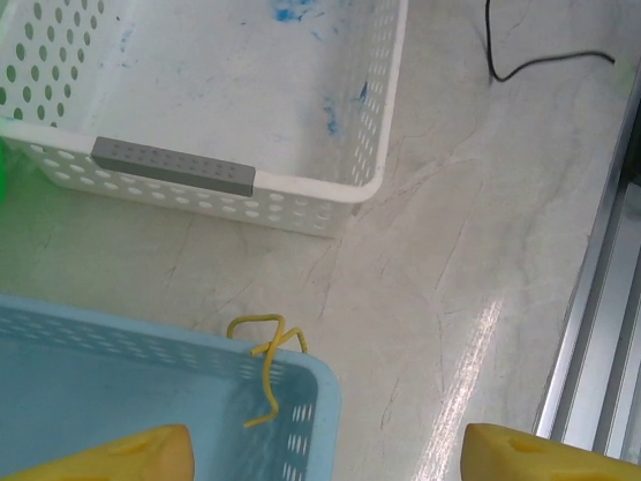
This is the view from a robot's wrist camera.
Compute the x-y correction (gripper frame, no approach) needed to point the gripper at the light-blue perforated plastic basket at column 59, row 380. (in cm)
Go 15.2 cm to the left and 9.3 cm down.
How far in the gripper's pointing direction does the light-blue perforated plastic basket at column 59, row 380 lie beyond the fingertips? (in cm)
I'd say 13.8 cm.
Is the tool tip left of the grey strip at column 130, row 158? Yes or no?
No.
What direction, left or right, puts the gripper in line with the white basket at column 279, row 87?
Hmm, left.
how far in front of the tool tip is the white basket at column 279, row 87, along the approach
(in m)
Roughly 0.303 m ahead of the tips.
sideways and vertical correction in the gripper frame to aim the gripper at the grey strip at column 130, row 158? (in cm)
To line the gripper up with the grey strip at column 130, row 158 in its own frame, it should move 9.4 cm to the left and 2.8 cm up.
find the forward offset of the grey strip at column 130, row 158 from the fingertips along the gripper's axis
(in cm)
Approx. 15.5 cm.
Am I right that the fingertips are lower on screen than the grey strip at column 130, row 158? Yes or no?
Yes.
